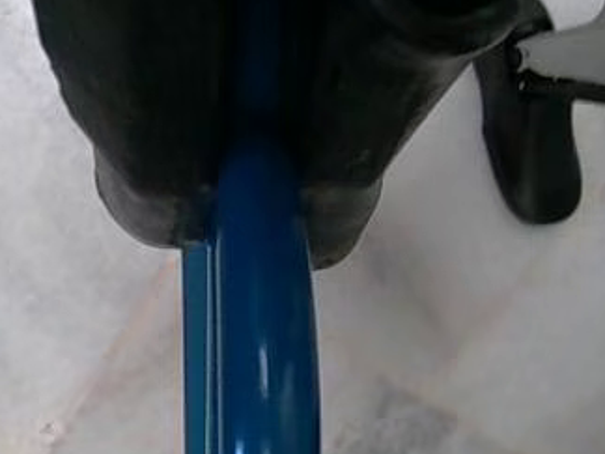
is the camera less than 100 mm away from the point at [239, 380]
yes

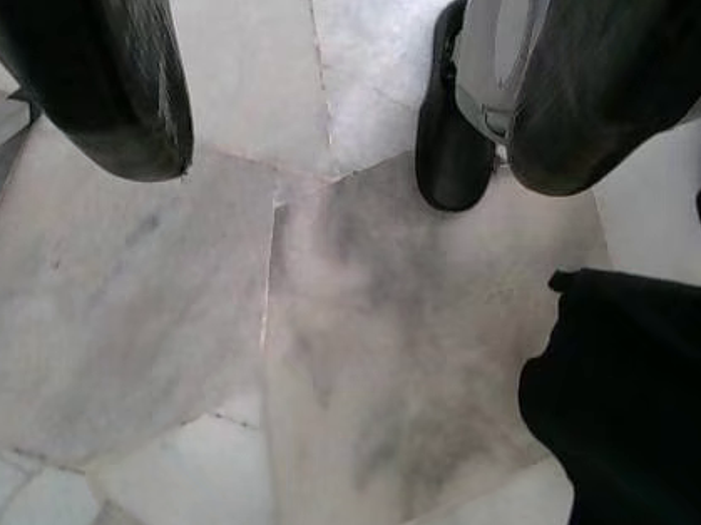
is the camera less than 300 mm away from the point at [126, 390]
no

